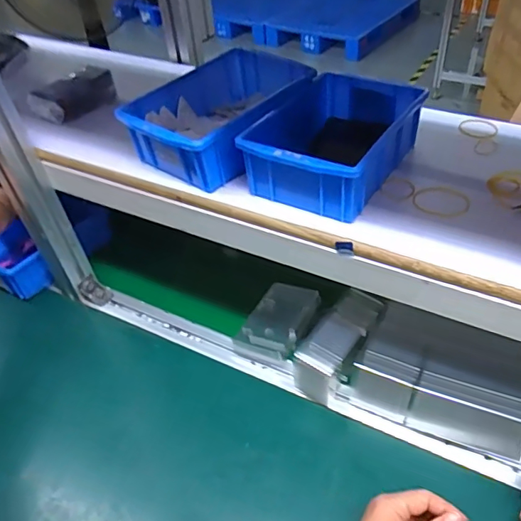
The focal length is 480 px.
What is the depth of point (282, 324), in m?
0.675
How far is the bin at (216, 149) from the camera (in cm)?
56.0
